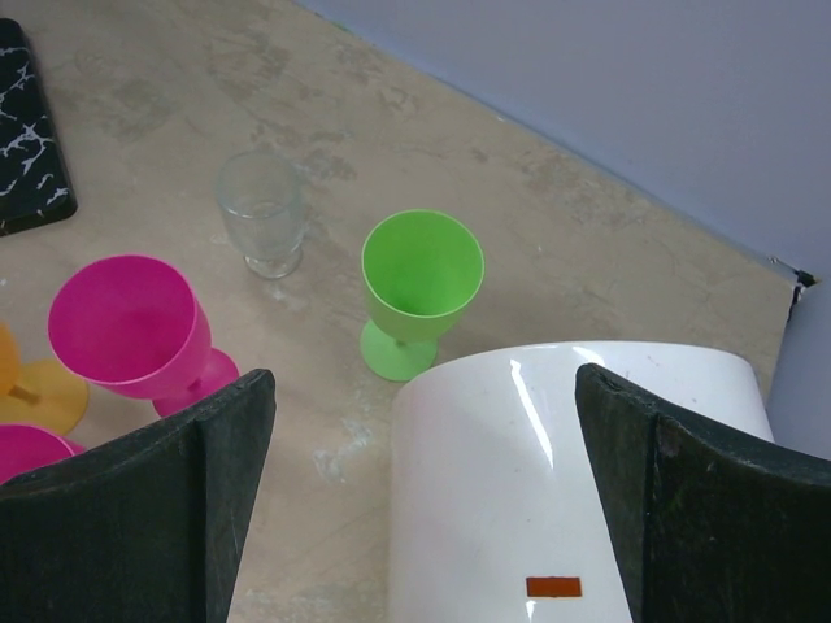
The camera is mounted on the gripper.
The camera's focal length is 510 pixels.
By how much should the gripper move forward to bring its tips level with the green goblet? -> Close to 8.0 inches.
